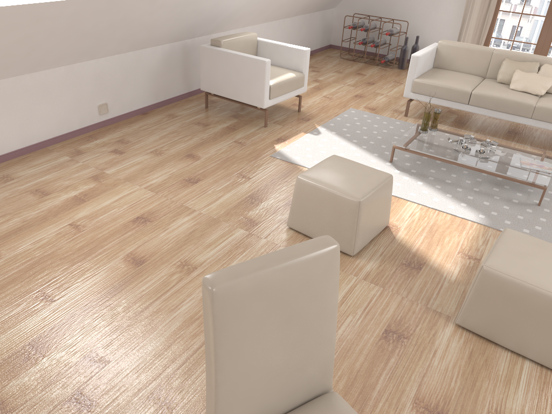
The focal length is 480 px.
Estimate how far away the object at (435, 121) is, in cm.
418.1
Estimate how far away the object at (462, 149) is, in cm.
384.9
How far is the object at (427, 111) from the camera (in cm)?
408.0
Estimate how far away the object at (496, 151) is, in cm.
384.6
